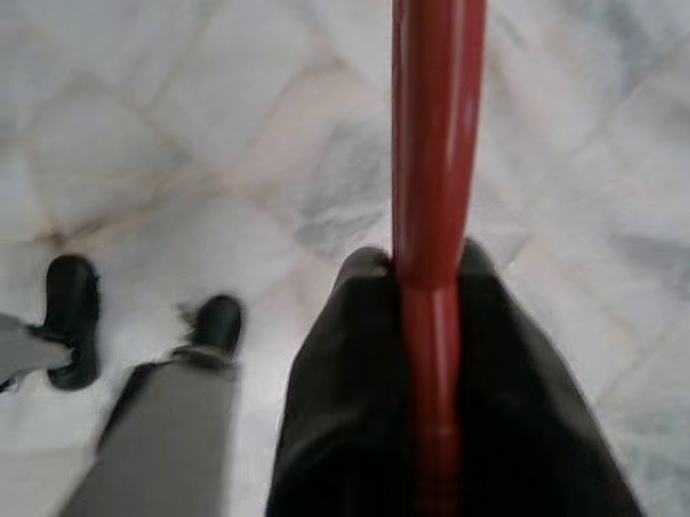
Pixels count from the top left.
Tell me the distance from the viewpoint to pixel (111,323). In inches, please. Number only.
24.4
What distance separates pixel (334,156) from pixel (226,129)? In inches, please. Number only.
6.3
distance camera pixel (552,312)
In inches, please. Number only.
28.0
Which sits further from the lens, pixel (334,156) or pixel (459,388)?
pixel (334,156)
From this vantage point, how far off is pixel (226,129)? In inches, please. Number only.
24.8
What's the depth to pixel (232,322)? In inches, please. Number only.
24.1
